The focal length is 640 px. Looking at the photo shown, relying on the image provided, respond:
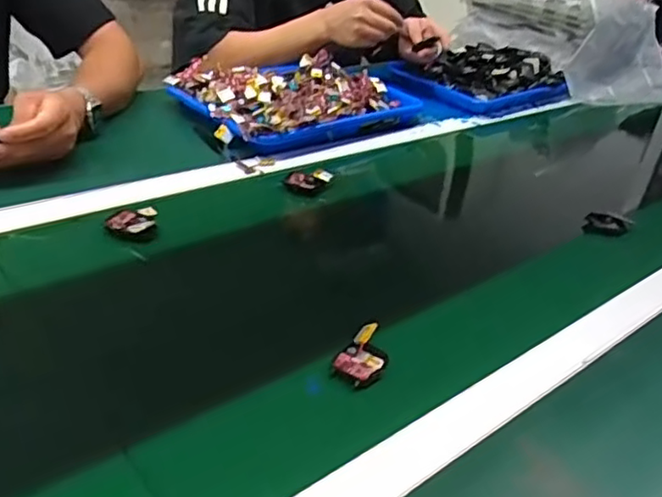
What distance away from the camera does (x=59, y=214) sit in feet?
2.472

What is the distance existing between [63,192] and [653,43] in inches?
48.10

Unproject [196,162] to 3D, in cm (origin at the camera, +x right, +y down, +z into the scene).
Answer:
(-16.7, -10.7, 80.8)

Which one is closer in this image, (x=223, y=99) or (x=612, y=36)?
(x=223, y=99)

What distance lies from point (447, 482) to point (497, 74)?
929 millimetres

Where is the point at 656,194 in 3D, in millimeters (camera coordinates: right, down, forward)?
(925, -153, 1755)

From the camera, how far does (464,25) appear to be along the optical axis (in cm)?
141.4

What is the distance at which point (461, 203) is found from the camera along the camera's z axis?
2.554 m

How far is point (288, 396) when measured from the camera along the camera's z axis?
49.0cm

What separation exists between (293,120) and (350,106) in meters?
0.127

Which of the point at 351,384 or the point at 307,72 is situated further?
the point at 307,72

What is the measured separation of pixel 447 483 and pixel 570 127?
3.325 ft

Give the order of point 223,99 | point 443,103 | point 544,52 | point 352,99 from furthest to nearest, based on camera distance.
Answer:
point 544,52 > point 443,103 > point 352,99 > point 223,99

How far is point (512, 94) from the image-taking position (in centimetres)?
112.8

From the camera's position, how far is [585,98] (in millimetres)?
1230

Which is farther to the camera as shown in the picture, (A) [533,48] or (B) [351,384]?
(A) [533,48]

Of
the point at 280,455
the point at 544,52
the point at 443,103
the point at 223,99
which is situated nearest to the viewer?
the point at 280,455

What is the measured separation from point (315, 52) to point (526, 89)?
393mm

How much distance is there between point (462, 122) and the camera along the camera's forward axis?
103.7 centimetres

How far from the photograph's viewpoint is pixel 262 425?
0.476 m

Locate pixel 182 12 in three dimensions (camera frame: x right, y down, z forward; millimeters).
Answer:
(-260, -415, 1142)

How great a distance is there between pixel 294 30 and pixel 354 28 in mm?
108

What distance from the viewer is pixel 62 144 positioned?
728mm
